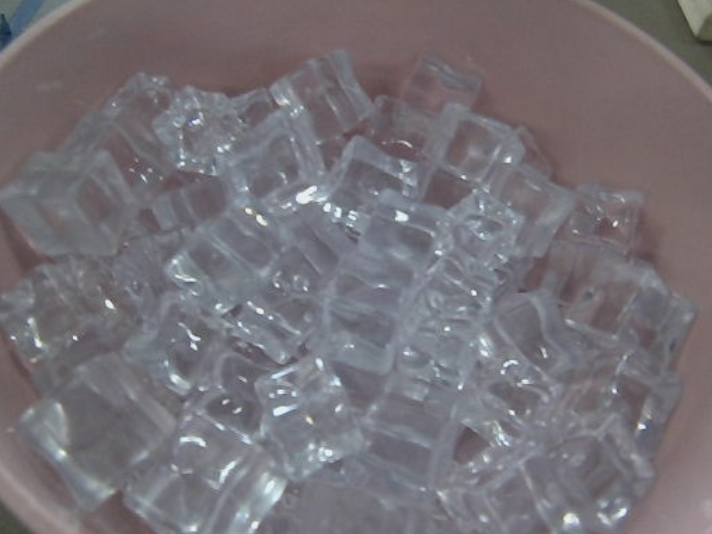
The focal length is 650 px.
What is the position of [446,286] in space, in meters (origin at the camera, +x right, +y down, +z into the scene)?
(0.026, 0.006, 0.183)

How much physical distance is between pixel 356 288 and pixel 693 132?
107 millimetres

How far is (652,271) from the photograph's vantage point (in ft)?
0.597

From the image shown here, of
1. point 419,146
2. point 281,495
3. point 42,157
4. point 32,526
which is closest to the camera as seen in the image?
point 32,526

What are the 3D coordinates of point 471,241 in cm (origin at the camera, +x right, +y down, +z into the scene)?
(3.4, -0.8, 19.3)

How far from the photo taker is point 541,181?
0.686ft

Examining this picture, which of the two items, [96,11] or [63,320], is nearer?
[63,320]

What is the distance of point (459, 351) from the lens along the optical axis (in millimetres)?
173

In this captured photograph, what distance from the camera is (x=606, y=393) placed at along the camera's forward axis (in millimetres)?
167

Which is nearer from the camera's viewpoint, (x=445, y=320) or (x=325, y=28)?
(x=445, y=320)

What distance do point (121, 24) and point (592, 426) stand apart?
169mm

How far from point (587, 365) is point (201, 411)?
102 millimetres

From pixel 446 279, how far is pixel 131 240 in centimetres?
8.8

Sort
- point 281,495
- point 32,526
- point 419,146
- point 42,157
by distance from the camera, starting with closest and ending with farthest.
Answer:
point 32,526 < point 281,495 < point 42,157 < point 419,146

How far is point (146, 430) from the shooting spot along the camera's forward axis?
0.481 feet

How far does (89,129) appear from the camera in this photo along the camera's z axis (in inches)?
7.26

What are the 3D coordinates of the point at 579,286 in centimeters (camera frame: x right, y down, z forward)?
(6.7, 0.6, 19.5)

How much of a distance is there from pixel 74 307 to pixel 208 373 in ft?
0.118

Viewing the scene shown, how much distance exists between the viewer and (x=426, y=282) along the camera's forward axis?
183 millimetres

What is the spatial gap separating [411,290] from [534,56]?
9.6 cm

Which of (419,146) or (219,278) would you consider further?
(419,146)

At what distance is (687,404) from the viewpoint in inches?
6.60

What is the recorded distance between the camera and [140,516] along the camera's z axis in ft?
0.453
